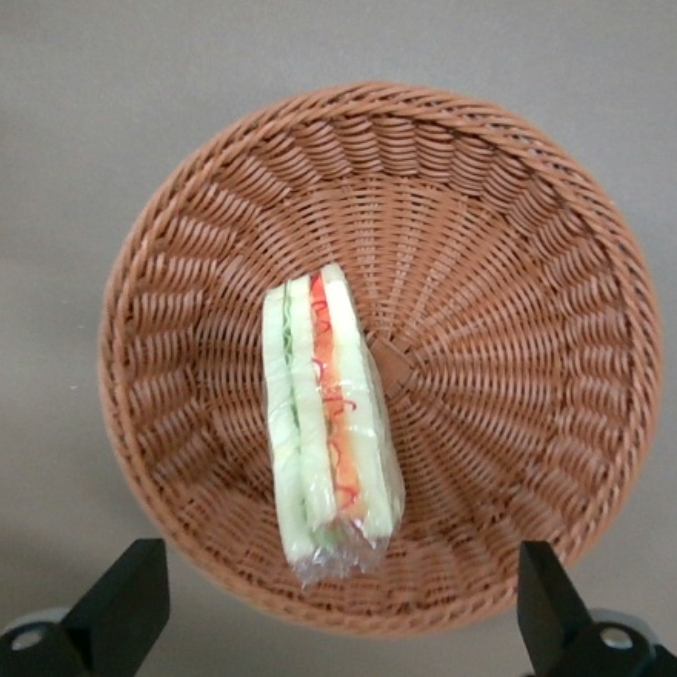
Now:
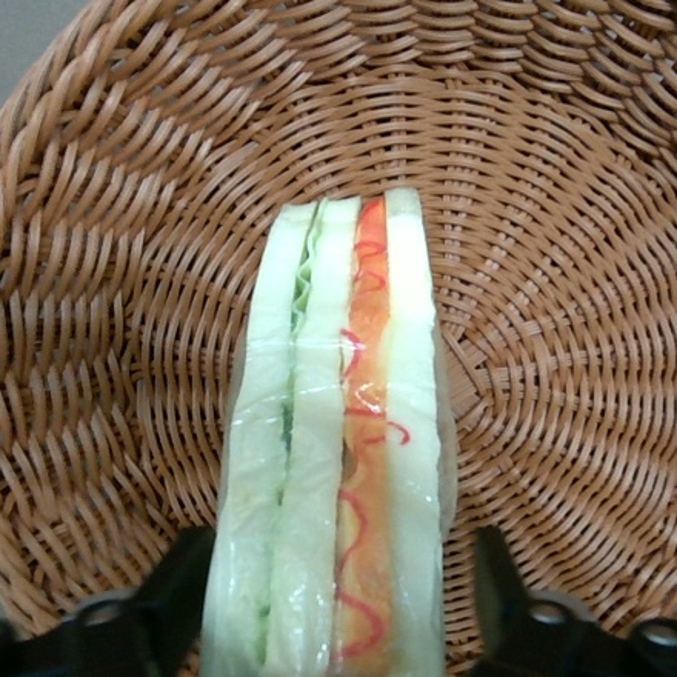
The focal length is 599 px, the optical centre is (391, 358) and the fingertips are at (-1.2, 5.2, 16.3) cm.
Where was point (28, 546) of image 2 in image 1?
[156, 480]
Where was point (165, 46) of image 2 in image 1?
[206, 194]
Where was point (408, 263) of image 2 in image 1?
[341, 310]
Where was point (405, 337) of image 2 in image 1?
[345, 354]
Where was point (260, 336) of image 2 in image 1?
[271, 372]
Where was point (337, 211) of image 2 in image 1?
[297, 287]
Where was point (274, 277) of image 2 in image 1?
[270, 337]
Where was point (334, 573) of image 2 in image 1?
[331, 477]
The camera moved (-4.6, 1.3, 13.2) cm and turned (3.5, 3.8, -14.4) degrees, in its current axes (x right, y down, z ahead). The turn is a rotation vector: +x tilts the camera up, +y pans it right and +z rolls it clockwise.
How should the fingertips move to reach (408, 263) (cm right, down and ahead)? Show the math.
Same point in image 1: (341, 310)
Lens distortion: small
Corrected for the turn = (341, 310) rotated by (-3.5, -3.8, 14.4) degrees = (310, 330)
Disparity in x = 310 - 408 = -98 px
Pixels from centre = 310 - 391 = -81 px
Depth = (focal length * move right - pixels from centre * move ahead) / disparity = (599 * (-4.6) - (-81) * 13.2) / (-98) = (-2755.4 - (-1069.2)) / (-98) = -1686.2 / (-98) = 17.2 cm
Right of the camera = (x - centre x) * depth / focal length = (408 - 391) * 17.2 / 599 = 0.5 cm
Down from the camera = (y - centre y) * depth / focal length = (263 - 358) * 17.2 / 599 = -2.7 cm
From the fingertips = (right, down, depth) - fingertips = (0.5, -2.7, 17.2) - (-1.2, 5.2, 16.3) = (1.7, -7.9, 0.9) cm
Would the fingertips close on that exact spot? no
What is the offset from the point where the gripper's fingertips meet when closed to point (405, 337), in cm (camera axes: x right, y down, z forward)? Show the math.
Same point in image 1: (345, 354)
Lens distortion: small
Corrected for the turn = (345, 354) rotated by (-3.5, -3.8, 14.4) degrees = (303, 374)
Disparity in x = 303 - 405 = -102 px
Pixels from centre = 303 - 391 = -88 px
Depth = (focal length * move right - pixels from centre * move ahead) / disparity = (599 * (-4.6) - (-88) * 13.2) / (-102) = (-2755.4 - (-1161.6)) / (-102) = -1593.8 / (-102) = 15.6 cm
Right of the camera = (x - centre x) * depth / focal length = (405 - 391) * 15.6 / 599 = 0.4 cm
Down from the camera = (y - centre y) * depth / focal length = (337 - 358) * 15.6 / 599 = -0.5 cm
From the fingertips = (right, down, depth) - fingertips = (0.4, -0.5, 15.6) - (-1.2, 5.2, 16.3) = (1.6, -5.7, -0.7) cm
Would the fingertips close on that exact spot? no
